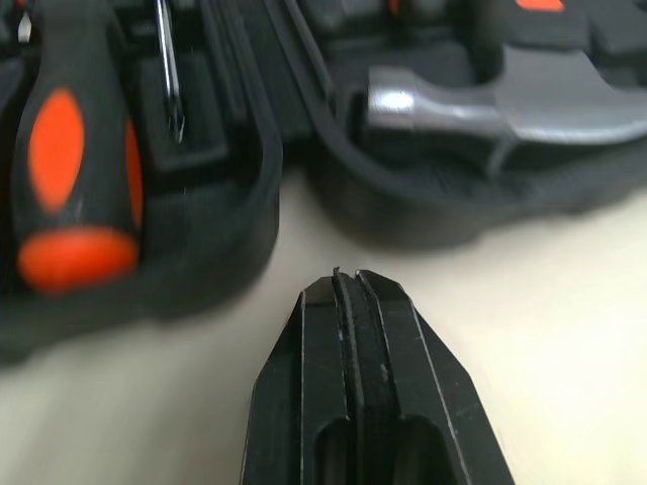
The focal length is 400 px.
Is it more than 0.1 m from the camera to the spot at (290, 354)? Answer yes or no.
no
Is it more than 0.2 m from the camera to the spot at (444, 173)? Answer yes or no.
no
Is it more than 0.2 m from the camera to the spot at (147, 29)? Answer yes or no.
no
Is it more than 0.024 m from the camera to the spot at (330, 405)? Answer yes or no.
yes
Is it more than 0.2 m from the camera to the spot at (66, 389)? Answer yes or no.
no
